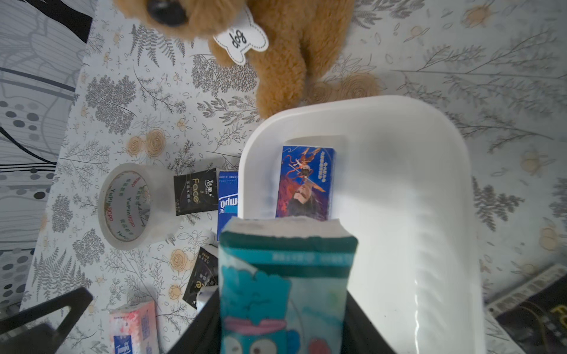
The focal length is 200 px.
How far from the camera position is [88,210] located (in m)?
0.33

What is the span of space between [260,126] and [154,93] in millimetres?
230

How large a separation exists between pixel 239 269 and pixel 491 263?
0.22m

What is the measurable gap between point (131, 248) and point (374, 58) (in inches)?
13.21

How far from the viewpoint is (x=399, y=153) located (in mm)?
192

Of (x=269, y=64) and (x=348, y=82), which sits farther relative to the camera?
(x=348, y=82)

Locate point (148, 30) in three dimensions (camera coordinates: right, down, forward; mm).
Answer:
(-208, -216, 312)

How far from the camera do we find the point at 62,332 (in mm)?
176

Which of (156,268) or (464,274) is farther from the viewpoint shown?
(156,268)

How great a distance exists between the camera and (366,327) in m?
0.06

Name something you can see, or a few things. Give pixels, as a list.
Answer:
- teal packet [285,275]

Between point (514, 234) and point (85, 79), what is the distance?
608 mm

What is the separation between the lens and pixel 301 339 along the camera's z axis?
67 mm

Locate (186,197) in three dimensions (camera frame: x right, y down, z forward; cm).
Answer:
(-11.3, 2.3, 23.9)

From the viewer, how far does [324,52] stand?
19.9 centimetres

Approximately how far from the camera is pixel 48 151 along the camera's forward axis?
399 mm

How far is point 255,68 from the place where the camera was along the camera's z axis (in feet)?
0.60

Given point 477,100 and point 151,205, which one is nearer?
point 477,100
